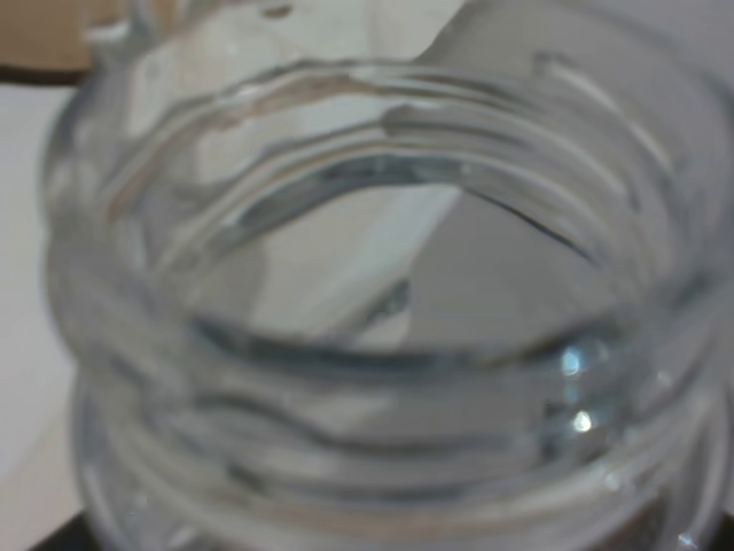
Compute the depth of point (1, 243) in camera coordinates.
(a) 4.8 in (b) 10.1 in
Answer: b
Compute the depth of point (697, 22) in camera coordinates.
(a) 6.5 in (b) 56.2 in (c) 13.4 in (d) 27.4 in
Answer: c
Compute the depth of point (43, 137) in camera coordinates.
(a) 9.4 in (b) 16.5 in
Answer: a
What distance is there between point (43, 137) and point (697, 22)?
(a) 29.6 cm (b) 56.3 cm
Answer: a
